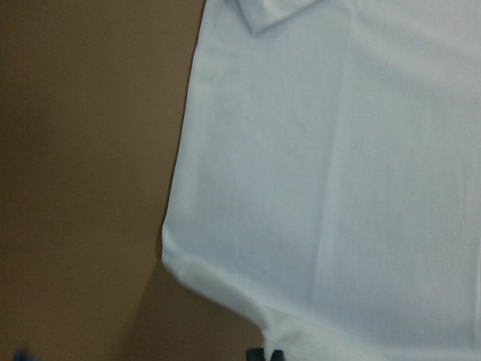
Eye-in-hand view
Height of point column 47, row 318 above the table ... 0 centimetres
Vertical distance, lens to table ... 29 centimetres
